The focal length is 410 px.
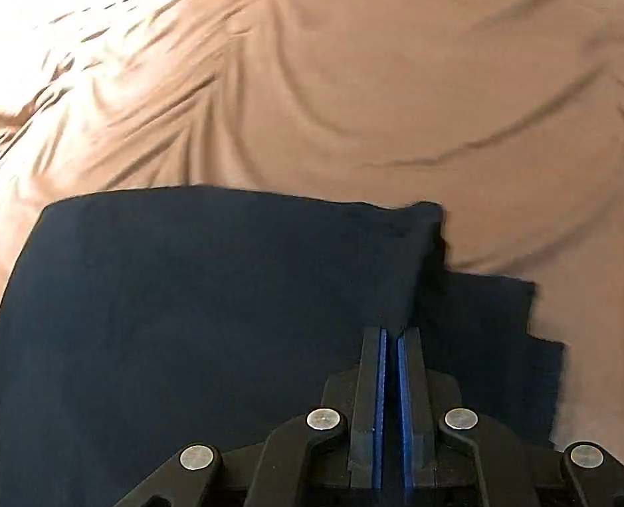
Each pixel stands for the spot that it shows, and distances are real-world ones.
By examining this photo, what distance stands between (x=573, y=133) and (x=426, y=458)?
8.81 inches

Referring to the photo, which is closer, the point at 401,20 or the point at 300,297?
the point at 300,297

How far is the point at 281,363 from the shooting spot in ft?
0.560

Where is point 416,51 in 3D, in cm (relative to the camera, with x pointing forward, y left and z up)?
(28.7, -7.4, 15.4)

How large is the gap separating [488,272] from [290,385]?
114 mm

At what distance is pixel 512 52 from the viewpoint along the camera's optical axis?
0.253 m

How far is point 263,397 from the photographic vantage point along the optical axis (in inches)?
6.56

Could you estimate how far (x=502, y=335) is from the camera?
15.2cm

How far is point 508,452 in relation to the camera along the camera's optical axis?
6.2cm

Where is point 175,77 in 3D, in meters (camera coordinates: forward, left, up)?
(0.408, 0.153, 0.183)

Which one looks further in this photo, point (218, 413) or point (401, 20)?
point (401, 20)

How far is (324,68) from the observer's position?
0.317m

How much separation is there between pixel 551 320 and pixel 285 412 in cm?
13.0

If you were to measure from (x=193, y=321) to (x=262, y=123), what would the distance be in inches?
7.16

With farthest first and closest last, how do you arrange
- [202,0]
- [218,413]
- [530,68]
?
[202,0] > [530,68] > [218,413]

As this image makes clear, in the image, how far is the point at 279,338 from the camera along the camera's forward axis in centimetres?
17.6

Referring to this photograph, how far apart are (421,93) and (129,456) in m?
0.281

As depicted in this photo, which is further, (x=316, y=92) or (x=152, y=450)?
(x=316, y=92)

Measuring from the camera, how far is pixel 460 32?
27.8 centimetres

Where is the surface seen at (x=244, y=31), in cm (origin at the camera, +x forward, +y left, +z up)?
(39.7, 8.0, 22.9)

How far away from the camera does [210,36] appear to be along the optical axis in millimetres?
420

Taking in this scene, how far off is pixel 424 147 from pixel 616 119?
12.7 cm

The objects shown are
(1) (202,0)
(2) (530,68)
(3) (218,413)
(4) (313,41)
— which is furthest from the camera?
(1) (202,0)
